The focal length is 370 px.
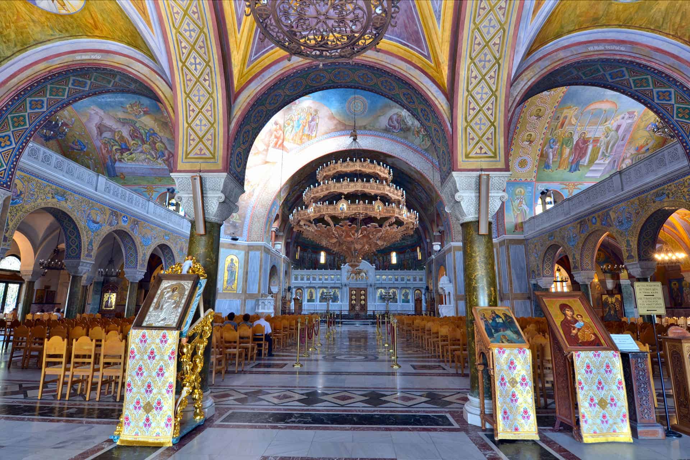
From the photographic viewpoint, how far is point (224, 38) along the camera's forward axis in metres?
5.57

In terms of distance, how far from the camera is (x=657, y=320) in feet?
44.1

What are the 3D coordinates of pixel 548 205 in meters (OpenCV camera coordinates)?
(9.22, -1.13, 16.56)

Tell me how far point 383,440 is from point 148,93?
725 cm

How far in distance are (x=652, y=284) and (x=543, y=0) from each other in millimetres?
4325

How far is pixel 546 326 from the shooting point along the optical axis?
9055 millimetres

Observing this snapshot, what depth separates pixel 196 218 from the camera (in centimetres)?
545

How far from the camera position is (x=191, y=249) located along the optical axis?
5406 mm

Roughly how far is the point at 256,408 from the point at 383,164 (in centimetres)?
1236

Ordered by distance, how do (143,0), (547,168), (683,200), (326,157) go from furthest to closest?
(326,157), (547,168), (683,200), (143,0)

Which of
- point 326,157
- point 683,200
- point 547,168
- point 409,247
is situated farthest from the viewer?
point 409,247

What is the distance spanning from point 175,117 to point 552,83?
6.73 m

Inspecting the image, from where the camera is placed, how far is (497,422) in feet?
12.3

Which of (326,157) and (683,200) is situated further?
(326,157)

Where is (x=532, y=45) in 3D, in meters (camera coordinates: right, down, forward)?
(3.03, -2.98, 5.93)

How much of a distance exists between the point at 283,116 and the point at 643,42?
13.5 m

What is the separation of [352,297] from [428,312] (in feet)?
24.7

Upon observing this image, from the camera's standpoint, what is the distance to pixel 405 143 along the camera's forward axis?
18.7 metres

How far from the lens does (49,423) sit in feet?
13.5

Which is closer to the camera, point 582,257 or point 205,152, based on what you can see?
point 205,152

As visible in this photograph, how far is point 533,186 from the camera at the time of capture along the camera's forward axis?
15617mm

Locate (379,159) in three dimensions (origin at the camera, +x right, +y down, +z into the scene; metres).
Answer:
(2.07, -4.21, 21.84)

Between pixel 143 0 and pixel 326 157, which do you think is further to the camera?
pixel 326 157
